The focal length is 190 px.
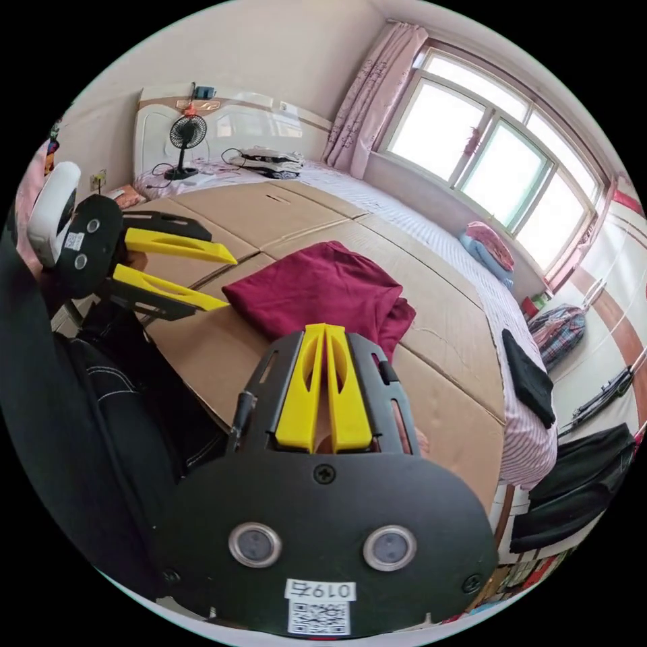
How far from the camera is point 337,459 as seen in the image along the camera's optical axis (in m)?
0.049

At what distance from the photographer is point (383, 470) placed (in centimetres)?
4.5

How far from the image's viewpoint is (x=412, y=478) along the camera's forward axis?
0.042 m

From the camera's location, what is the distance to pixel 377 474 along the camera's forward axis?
0.044 m

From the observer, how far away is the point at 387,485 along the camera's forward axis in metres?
0.041

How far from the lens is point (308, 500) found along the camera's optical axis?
0.127 ft

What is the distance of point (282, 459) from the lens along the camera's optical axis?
0.049 meters

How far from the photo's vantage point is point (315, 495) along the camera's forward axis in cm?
4.0

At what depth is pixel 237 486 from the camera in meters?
0.040

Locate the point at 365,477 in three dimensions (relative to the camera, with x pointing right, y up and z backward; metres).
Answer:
(0.013, -0.041, -0.044)
